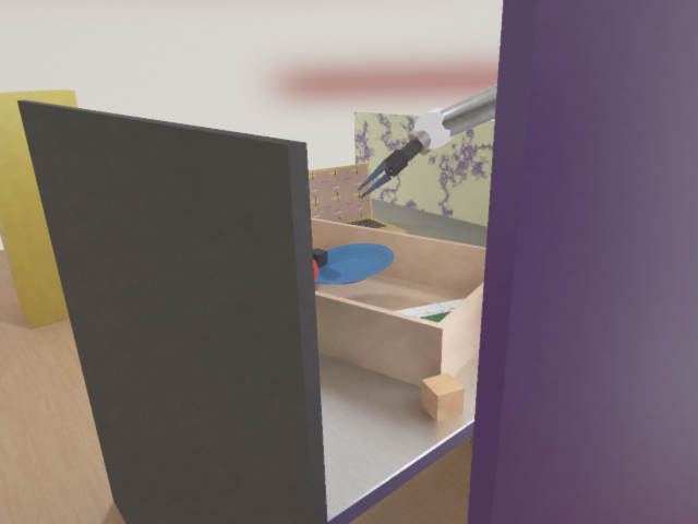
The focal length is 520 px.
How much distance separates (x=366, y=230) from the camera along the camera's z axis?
1326 mm

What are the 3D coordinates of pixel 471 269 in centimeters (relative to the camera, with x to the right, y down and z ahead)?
(27.9, 1.6, 119.1)

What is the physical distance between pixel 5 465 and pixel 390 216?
1.750 meters

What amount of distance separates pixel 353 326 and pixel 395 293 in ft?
1.078

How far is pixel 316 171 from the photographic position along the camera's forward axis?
1687 millimetres

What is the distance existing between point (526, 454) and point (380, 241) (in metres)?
0.957

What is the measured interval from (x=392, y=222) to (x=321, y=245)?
44.2 centimetres

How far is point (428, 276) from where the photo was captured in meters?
1.264

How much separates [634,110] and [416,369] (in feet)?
1.975

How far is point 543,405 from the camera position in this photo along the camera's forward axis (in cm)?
37.5

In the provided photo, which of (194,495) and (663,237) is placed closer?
(663,237)

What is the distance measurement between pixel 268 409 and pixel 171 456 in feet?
1.740

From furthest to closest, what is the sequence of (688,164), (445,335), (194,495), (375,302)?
(375,302), (194,495), (445,335), (688,164)

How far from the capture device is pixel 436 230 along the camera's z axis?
169.2cm

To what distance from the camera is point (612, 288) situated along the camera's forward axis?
0.402m

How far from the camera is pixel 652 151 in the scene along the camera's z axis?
38.5 cm

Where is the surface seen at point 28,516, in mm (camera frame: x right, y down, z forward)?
(-1085, 864, 1774)

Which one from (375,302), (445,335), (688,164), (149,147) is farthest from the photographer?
(375,302)

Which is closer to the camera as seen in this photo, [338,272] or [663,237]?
[663,237]

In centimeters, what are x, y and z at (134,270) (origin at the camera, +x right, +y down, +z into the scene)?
(-37.0, 1.4, 90.4)

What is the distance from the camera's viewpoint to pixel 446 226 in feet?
5.688

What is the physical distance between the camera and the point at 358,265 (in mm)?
1218

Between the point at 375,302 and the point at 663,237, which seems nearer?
the point at 663,237
